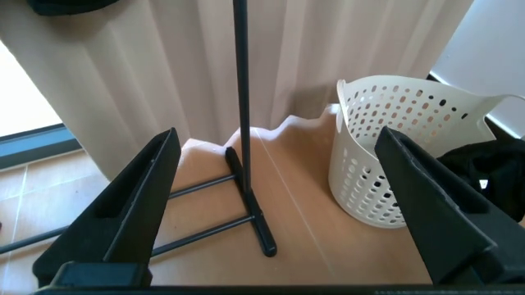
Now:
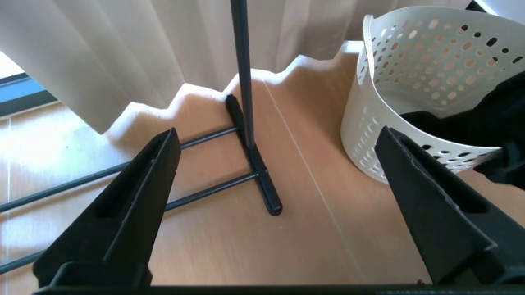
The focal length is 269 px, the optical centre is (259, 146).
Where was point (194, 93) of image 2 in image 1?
[198, 147]
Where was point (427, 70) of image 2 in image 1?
[398, 126]
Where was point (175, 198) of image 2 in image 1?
[175, 239]
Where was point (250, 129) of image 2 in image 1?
[247, 173]
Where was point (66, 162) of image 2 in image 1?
[73, 206]
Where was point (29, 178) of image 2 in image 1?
[36, 220]
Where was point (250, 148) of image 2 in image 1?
[247, 193]
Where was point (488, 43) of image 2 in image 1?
[440, 104]
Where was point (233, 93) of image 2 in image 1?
[232, 145]
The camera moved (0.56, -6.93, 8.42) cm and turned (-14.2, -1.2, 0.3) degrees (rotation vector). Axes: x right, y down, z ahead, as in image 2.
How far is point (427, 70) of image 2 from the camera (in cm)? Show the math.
Same point in image 1: (398, 126)
Lens distortion: small
Corrected for the turn = (398, 126) rotated by (14.2, 1.2, -0.3) degrees = (412, 55)
Shift in x = 412 - 427 = -15 px
Pixels from centre = 412 - 259 = 153 px
Depth = (focal length * move right - pixels from centre * move ahead) / shift = (269 * 0.56 - 153 * 8.42) / (-15) = (150.64 - 1288.26) / (-15) = -1137.62 / (-15) = 75.8 cm
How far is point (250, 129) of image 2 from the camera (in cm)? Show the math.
Same point in image 1: (247, 173)
Lens distortion: small
Corrected for the turn = (247, 173) rotated by (14.2, 1.2, -0.3) degrees = (253, 106)
Shift in y = 106 - 129 = -23 px
Pixels from centre = 106 - 146 = -40 px
Depth = (focal length * move down - pixels from centre * move ahead) / shift = (269 * (-6.93) - (-40) * 8.42) / (-23) = (-1864.17 - (-336.8)) / (-23) = -1527.37 / (-23) = 66.4 cm
